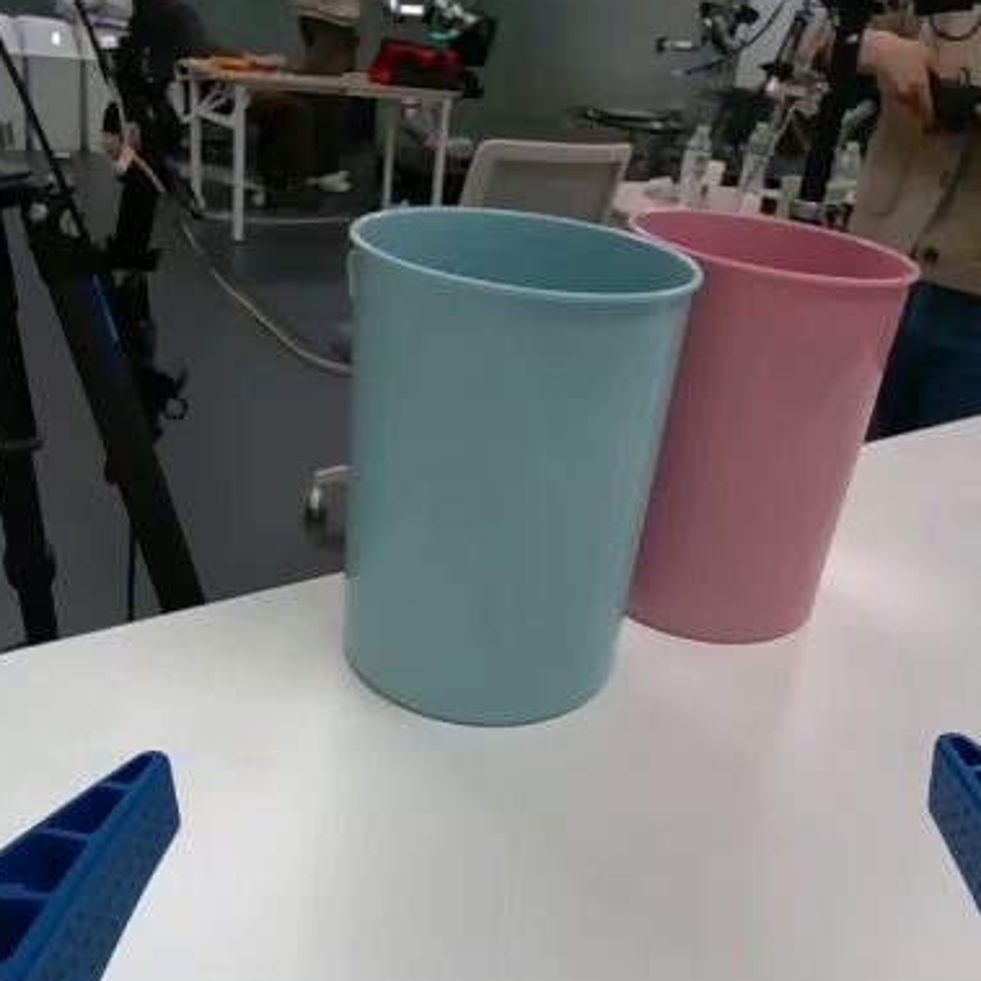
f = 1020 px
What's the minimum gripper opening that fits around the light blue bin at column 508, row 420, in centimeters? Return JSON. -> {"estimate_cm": 13}
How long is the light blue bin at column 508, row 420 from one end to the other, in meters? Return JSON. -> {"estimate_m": 0.24}
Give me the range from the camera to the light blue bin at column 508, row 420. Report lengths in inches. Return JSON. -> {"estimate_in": 15}
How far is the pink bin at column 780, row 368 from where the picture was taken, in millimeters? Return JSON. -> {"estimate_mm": 477}
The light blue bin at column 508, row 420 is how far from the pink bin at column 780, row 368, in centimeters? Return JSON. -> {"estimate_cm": 16}
